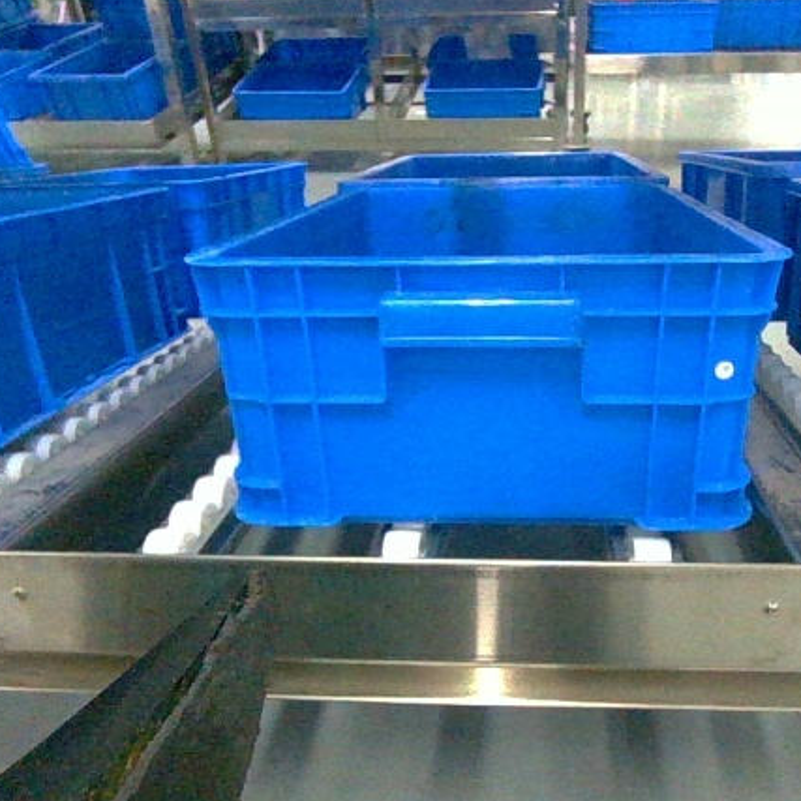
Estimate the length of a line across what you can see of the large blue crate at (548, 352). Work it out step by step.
True span ≈ 29.1 cm
Edge pixels: (219, 349), (757, 354)
Apparent span = √((757 - 219)² + (354 - 349)²) = 538 px
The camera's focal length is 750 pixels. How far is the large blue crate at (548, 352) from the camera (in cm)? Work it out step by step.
Depth = focal length × true span / apparent span = 750 × 29.1 / 538 = 40.6 cm
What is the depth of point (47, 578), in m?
0.408
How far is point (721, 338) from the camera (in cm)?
39.4
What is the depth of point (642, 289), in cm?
38.1
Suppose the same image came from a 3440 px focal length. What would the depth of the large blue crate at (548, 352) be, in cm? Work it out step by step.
Depth = focal length × true span / apparent span = 3440 × 29.1 / 538 = 186.1 cm
